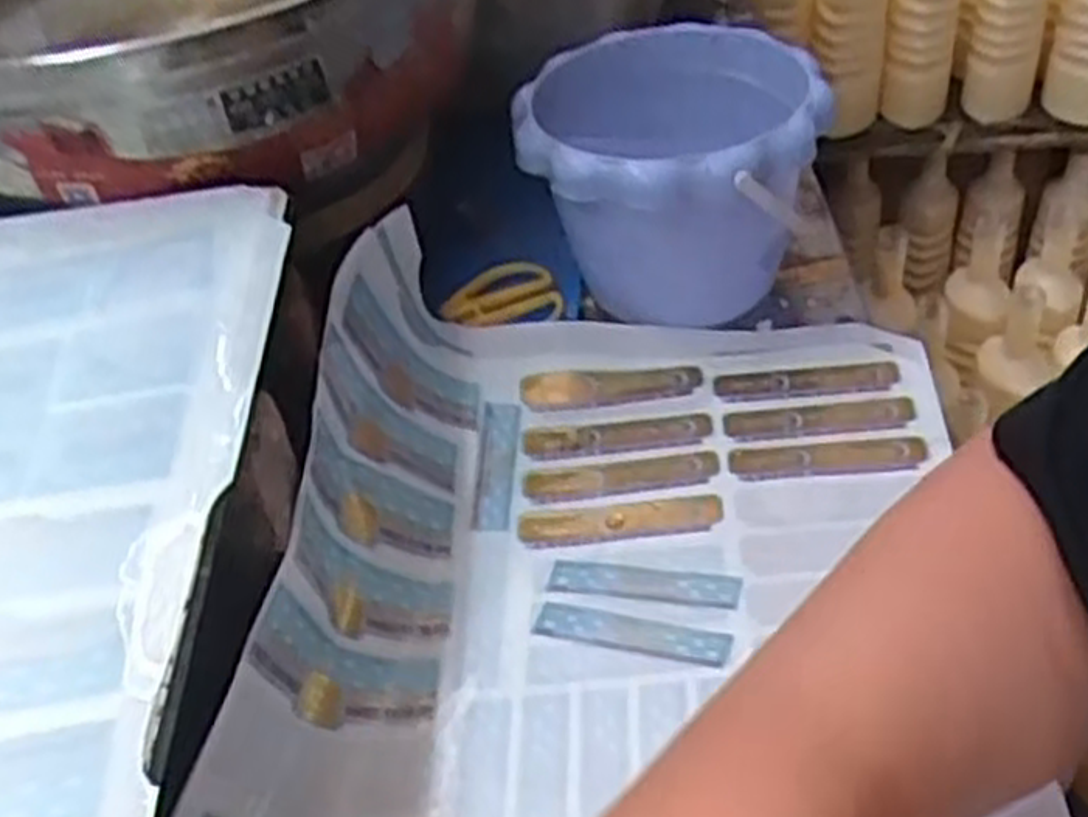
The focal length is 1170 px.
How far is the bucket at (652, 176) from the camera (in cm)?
62.6
